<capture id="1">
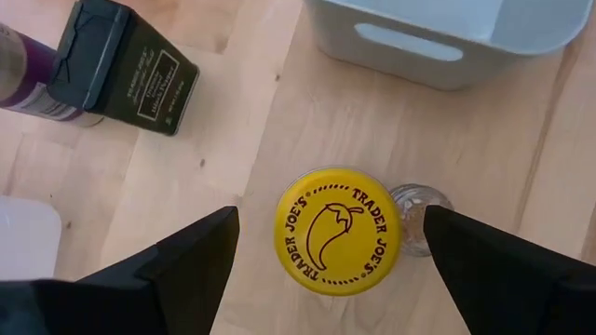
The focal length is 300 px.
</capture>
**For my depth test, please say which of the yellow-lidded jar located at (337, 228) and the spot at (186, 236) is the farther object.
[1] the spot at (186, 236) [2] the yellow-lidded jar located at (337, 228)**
2

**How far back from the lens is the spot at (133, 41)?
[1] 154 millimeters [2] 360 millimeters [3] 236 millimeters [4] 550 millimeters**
1

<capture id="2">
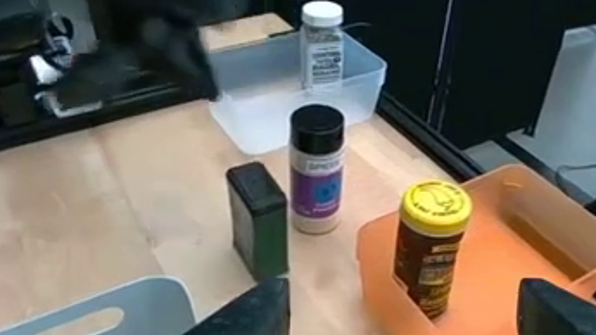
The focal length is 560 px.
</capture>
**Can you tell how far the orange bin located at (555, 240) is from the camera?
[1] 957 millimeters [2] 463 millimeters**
2

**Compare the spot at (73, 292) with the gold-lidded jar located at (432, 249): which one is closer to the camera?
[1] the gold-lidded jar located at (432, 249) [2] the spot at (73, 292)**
1

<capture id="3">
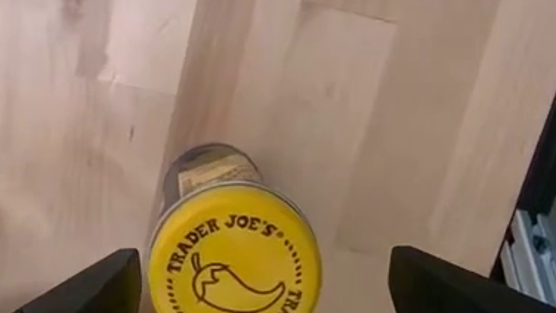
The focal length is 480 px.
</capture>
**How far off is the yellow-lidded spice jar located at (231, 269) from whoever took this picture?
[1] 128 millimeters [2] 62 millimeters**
1

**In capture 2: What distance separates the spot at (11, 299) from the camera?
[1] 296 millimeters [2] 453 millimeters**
2

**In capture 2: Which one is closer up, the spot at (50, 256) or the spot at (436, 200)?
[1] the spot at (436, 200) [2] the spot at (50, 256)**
1

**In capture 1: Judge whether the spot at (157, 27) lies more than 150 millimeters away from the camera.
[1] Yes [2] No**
1

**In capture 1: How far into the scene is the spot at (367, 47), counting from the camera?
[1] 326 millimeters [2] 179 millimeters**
2

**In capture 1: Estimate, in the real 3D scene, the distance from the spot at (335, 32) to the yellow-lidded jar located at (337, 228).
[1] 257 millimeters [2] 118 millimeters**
2

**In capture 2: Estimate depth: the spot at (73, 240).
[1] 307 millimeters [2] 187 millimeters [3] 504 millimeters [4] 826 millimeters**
3

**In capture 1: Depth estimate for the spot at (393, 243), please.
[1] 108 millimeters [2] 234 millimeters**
1

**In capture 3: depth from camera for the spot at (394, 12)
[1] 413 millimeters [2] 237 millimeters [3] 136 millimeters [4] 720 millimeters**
2

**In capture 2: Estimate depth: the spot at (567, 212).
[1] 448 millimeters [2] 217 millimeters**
1

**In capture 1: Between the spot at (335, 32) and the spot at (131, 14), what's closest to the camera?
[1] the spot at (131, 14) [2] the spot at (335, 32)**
1

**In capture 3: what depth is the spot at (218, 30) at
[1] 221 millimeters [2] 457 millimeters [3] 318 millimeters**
1

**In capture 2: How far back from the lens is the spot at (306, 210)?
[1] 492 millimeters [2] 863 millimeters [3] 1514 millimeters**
1

